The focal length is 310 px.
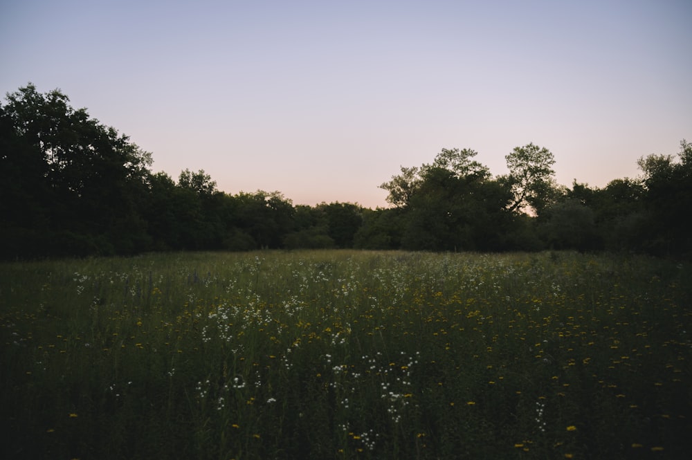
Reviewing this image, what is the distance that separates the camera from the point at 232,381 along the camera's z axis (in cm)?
381

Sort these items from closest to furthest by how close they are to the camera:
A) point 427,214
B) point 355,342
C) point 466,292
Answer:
point 355,342, point 466,292, point 427,214

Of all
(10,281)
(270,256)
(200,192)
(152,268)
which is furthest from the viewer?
(200,192)

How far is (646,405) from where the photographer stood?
302 cm

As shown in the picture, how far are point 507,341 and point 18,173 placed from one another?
24852 mm

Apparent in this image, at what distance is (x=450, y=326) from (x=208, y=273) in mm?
8348

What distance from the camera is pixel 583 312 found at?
17.9 ft

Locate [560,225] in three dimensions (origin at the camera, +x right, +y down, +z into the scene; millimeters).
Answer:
(21850, -422, 31750)

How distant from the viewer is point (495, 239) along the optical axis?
33125mm

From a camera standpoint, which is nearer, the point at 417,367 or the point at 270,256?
the point at 417,367

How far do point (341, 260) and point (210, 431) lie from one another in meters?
12.0

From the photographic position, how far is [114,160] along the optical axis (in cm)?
2048

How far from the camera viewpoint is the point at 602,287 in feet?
23.5

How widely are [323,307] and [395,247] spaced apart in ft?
152

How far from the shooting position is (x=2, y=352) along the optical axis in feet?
14.5

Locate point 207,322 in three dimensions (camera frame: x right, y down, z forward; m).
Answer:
(-2.44, 1.64, 5.52)

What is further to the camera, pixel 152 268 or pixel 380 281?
pixel 152 268

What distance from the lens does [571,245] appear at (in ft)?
107

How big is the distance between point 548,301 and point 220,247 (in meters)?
39.7

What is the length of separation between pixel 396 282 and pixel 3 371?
7282mm

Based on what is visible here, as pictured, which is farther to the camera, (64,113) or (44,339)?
(64,113)

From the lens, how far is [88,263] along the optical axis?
12297 millimetres

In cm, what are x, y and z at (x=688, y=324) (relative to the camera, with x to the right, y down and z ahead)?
(513, 141, 467)
